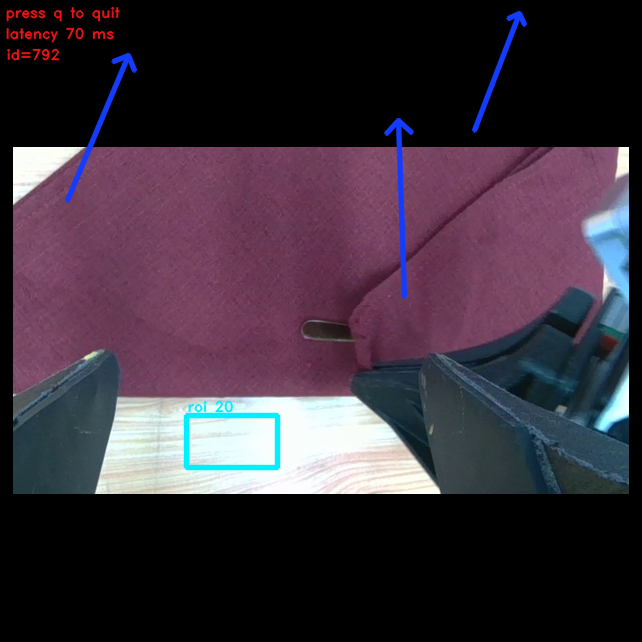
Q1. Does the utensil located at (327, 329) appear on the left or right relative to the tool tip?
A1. right

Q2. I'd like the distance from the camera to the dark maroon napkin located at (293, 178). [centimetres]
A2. 31.5

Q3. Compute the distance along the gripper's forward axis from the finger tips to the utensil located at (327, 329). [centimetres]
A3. 11.3

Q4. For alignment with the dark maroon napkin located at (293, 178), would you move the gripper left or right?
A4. right

